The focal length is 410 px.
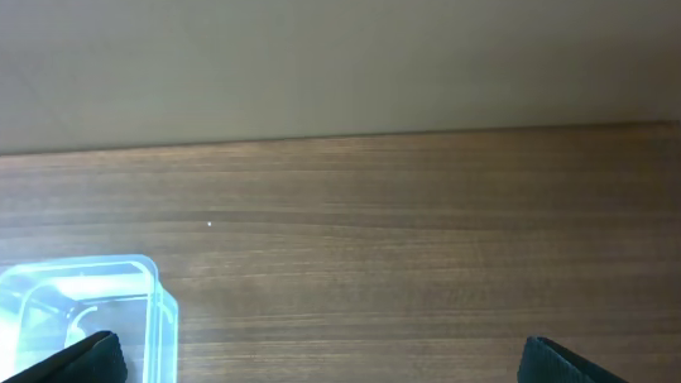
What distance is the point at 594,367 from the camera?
0.076 meters

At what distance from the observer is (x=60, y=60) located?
359 millimetres

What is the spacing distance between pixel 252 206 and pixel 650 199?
48.1cm

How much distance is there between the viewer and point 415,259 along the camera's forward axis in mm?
453

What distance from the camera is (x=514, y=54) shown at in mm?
422

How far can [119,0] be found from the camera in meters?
0.314

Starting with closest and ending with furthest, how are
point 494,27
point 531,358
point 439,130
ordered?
point 531,358 < point 494,27 < point 439,130

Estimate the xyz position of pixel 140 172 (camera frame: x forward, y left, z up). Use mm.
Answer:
(474, 237, 22)

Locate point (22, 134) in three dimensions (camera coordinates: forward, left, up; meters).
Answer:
(0.445, 0.361, 0.065)

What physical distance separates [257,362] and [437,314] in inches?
7.49

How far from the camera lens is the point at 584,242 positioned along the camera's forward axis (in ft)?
1.575

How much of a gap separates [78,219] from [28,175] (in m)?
0.092

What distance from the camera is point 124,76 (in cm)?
38.7

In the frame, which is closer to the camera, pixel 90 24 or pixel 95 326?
pixel 90 24

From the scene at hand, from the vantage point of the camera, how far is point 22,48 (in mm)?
343

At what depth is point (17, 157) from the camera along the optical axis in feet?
1.546

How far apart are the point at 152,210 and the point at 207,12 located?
0.232 metres

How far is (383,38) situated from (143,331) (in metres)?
0.368

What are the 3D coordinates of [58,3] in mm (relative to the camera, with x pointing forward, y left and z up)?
(310, 219, 146)

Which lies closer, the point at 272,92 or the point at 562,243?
the point at 272,92

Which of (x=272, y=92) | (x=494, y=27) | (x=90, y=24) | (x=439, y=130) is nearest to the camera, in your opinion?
(x=90, y=24)

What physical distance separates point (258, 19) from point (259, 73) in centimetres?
6.6
